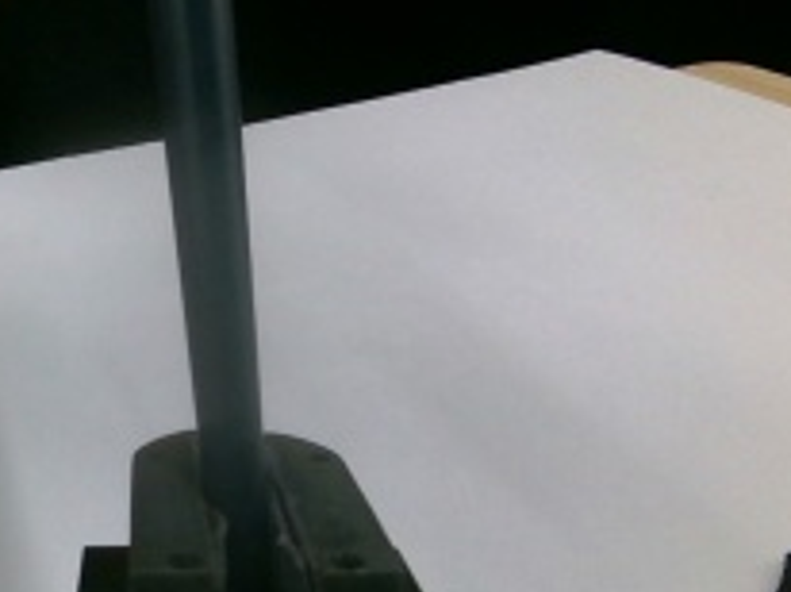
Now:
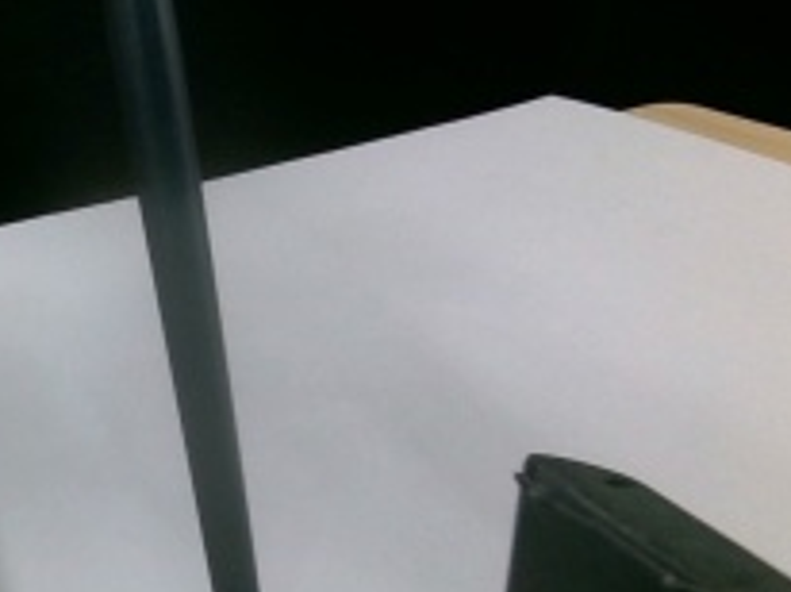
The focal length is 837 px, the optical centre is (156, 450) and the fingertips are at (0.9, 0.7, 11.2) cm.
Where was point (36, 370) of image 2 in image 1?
[49, 315]
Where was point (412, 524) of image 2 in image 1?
[429, 483]
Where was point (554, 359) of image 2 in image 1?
[586, 320]
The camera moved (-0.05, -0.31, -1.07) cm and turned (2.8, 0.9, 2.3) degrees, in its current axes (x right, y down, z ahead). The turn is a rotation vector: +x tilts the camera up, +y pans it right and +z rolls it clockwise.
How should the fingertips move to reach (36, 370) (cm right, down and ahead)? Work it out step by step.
In image 1: (49, 315)
Lens distortion: small
Without the rotation = (49, 315) rotated by (-2.8, -0.9, -2.3) degrees = (32, 361)
Disparity in y = 361 - 370 = -9 px, too small to triangulate
Estimated depth ~ 37.0 cm
Right of the camera = (x - centre x) * depth / focal length = (36 - 156) * 37.0 / 837 = -5.3 cm
Down from the camera = (y - centre y) * depth / focal length = (370 - 450) * 37.0 / 837 = -3.5 cm
Offset = (right, down, depth) - fingertips = (-5.3, -3.5, 37.0) - (0.9, 0.7, 11.2) = (-6.2, -4.2, 25.8) cm
Between the fingers? no
